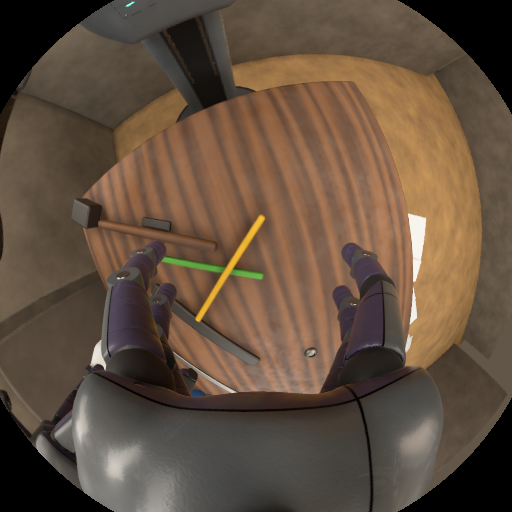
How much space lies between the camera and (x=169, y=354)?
0.069m

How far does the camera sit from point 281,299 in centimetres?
39.0

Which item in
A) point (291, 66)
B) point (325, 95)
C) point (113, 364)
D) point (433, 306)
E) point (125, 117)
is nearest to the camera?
point (113, 364)

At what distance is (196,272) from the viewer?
37.7 centimetres

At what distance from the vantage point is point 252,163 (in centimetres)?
32.2

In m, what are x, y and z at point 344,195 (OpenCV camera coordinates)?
(0.192, -0.131, 0.334)

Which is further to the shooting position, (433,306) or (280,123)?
(433,306)

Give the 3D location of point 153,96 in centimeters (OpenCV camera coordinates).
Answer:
(-81.5, -126.7, 81.5)

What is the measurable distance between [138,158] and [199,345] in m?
0.512

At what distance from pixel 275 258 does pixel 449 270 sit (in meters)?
2.436

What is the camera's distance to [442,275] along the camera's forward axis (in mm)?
1202

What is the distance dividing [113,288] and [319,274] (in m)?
0.376

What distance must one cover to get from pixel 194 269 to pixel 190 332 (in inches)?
7.18

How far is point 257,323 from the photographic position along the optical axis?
40.6 centimetres

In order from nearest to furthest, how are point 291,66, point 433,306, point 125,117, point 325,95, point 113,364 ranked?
1. point 113,364
2. point 325,95
3. point 291,66
4. point 125,117
5. point 433,306

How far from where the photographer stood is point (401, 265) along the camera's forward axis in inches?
14.54

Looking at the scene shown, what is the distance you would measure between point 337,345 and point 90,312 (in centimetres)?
103.9

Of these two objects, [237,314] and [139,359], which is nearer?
[139,359]

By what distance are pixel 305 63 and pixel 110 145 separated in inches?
68.86

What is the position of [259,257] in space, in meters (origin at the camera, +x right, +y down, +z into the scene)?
(0.007, 0.003, 0.367)

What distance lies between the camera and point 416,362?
1537mm

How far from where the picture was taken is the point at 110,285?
0.218 feet
